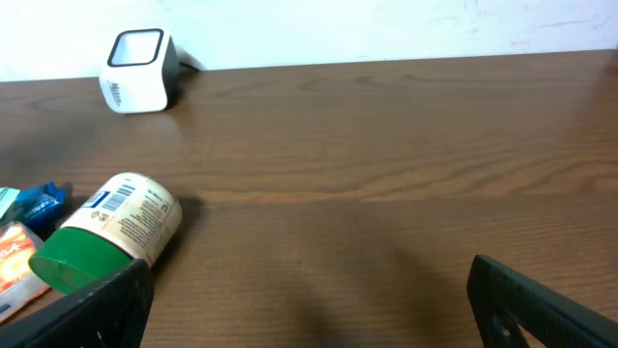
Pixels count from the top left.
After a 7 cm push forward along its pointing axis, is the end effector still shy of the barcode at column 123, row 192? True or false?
True
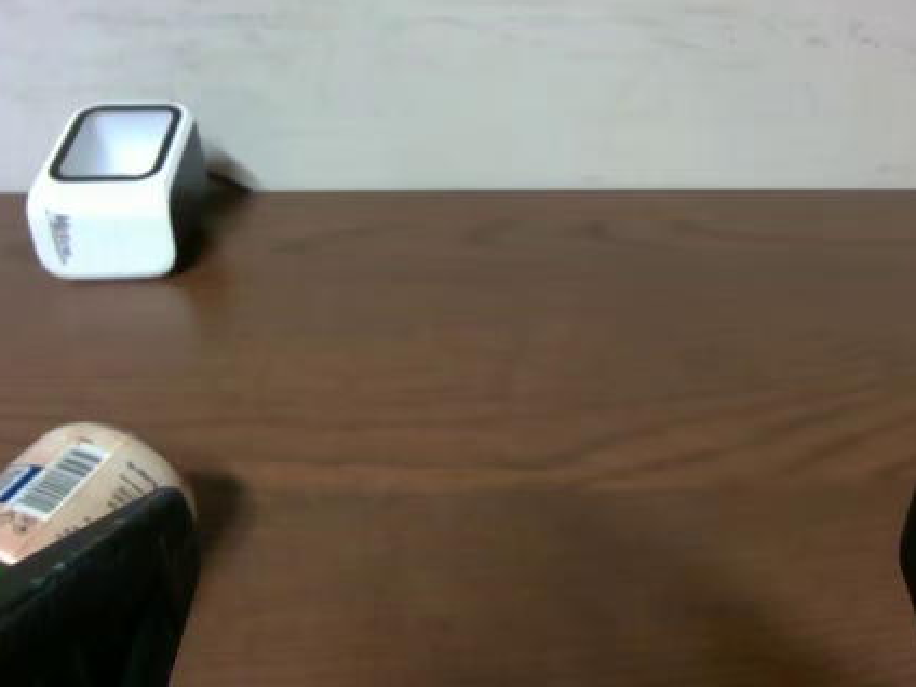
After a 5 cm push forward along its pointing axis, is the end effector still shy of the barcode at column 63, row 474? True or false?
True
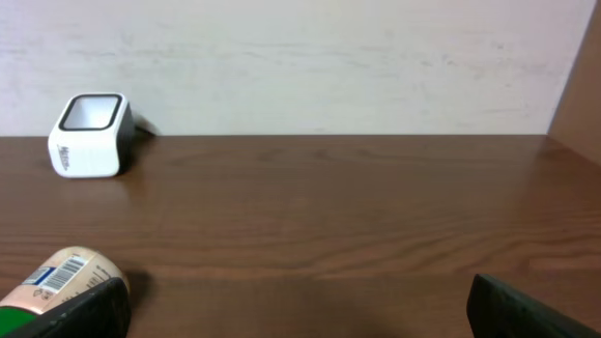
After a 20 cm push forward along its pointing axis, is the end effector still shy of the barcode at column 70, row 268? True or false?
False
